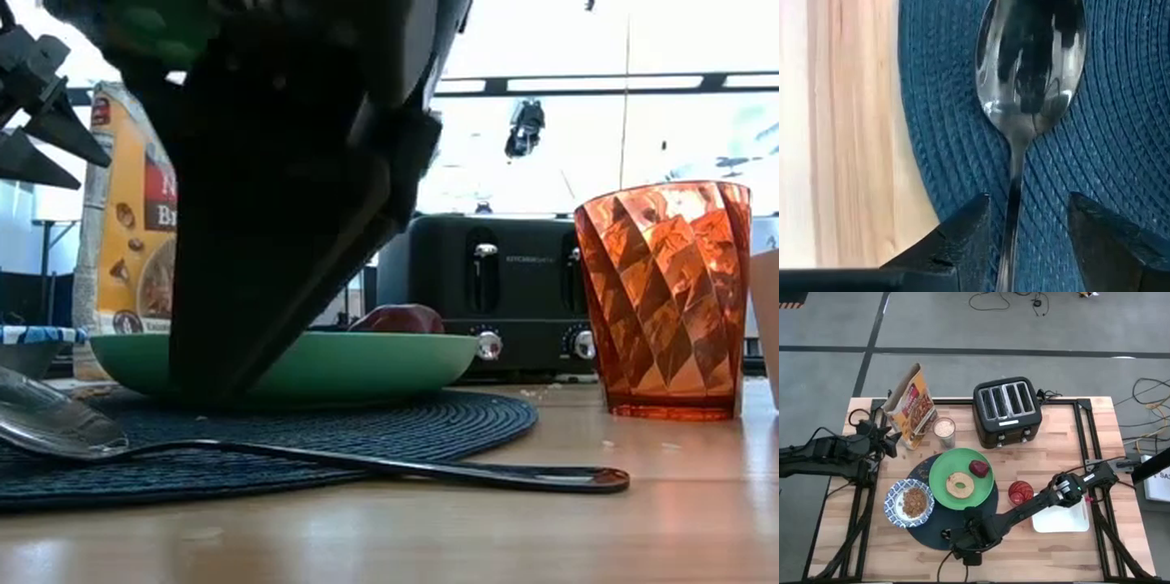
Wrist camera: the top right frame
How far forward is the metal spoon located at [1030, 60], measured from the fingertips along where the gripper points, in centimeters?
2.5 centimeters.
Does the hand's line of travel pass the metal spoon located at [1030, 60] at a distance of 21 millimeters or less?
no
